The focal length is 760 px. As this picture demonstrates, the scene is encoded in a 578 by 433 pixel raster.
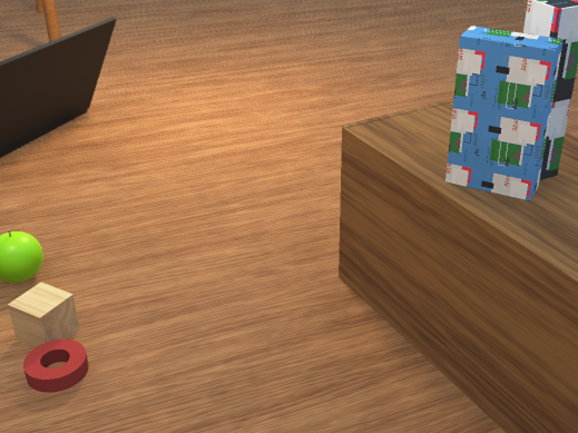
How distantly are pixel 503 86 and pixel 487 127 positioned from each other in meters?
0.046

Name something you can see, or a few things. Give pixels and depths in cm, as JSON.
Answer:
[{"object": "box", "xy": [501, 110], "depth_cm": 72.3}, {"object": "block", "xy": [43, 315], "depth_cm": 88.5}, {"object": "laptop", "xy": [3, 108], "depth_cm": 126.4}]

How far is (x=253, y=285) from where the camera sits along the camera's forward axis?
3.329 feet

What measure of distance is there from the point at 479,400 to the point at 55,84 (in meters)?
0.929

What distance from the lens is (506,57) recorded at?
2.286ft

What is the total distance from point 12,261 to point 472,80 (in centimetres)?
62.4

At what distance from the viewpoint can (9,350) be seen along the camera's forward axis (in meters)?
0.913

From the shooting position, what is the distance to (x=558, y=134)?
0.769m

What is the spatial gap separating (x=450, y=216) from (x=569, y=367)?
18.9 centimetres

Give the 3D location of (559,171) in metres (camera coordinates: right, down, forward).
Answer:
(0.294, -0.048, 0.807)

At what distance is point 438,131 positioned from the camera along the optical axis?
900 mm

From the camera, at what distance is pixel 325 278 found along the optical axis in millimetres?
1025

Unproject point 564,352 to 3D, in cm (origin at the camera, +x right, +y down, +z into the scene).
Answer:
(24.8, 12.2, 67.2)

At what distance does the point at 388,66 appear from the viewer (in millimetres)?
1752

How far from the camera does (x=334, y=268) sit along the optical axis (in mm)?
1045
